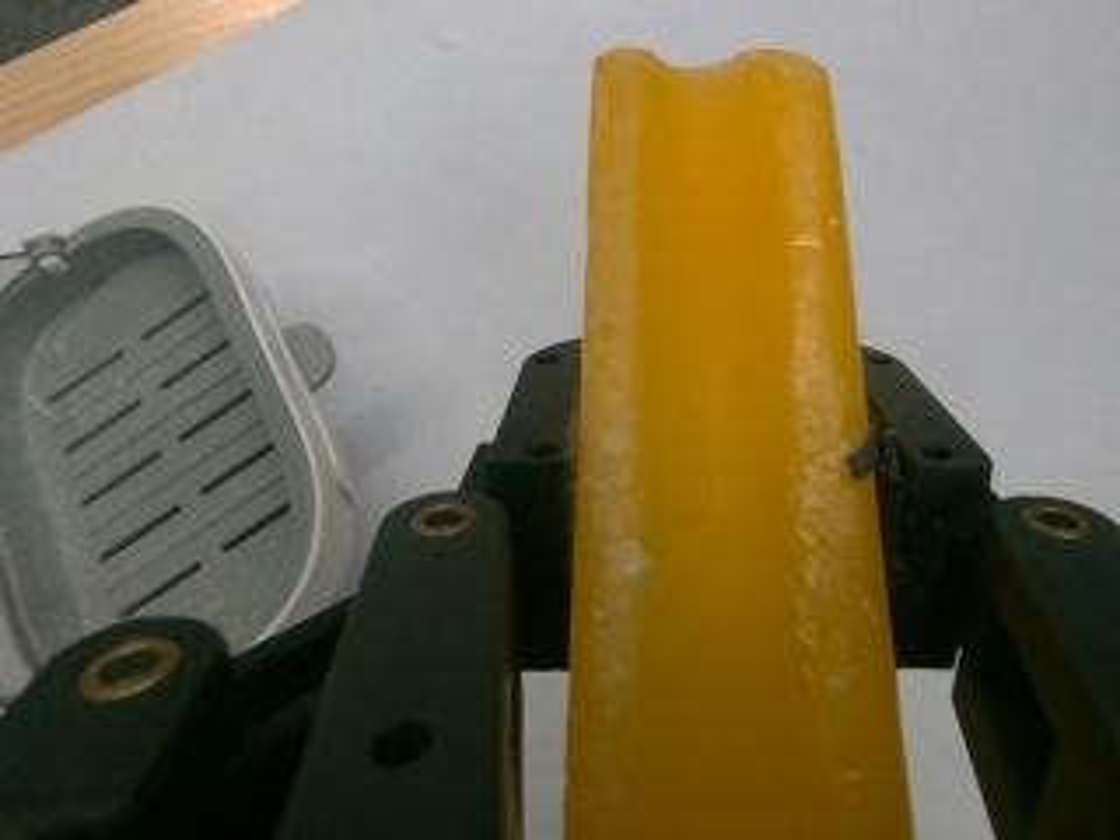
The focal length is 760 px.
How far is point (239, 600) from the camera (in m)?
0.18
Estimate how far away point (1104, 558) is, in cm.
7.2
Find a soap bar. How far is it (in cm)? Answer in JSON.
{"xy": [733, 663], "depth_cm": 7.2}
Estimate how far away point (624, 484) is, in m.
0.08
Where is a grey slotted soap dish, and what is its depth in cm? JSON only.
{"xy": [148, 456], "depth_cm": 19.7}
